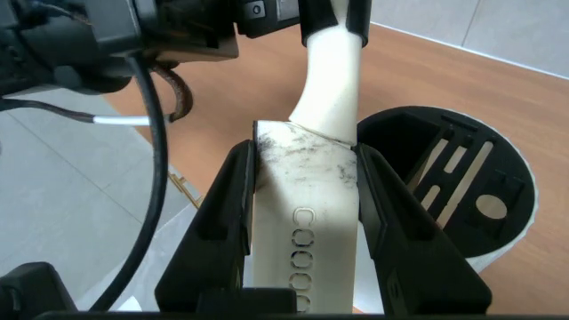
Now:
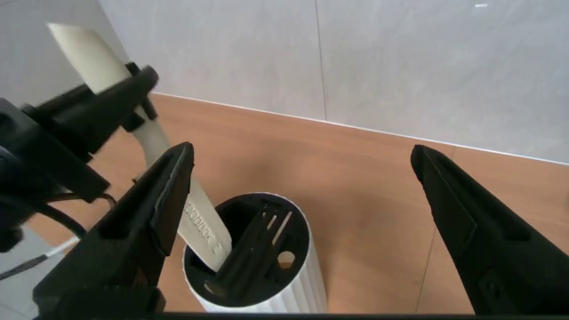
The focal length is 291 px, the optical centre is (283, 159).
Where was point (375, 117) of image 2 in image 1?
[544, 49]
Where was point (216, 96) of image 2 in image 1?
out of view
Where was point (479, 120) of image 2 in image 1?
out of view
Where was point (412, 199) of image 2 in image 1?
out of view
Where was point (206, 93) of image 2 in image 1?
out of view
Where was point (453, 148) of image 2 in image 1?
out of view
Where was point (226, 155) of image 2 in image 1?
hidden
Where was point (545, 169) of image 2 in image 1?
out of view
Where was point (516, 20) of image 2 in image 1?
out of view
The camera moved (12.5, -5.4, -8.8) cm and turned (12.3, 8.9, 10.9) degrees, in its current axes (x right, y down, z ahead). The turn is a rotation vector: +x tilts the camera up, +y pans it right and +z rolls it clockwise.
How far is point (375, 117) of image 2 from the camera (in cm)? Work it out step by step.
In image 1: (544, 49)
Lens distortion: small
With the camera's turn undone = (544, 49) rotated by (-12.3, -8.9, -10.9) degrees = (444, 88)
Shift in x = 444 - 375 = 69 px
Pixels from centre = 444 - 283 = 161 px
Depth = (focal length × move right - pixels from centre × move ahead) / shift = (291 × 12.5 - 161 × (-8.8)) / 69 = (3637.5 - (-1416.8)) / 69 = 5054.3 / 69 = 73.3 cm
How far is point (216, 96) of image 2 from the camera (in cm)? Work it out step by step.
In image 1: out of view, so can't triangulate
Estimated depth ≈ 100.0 cm
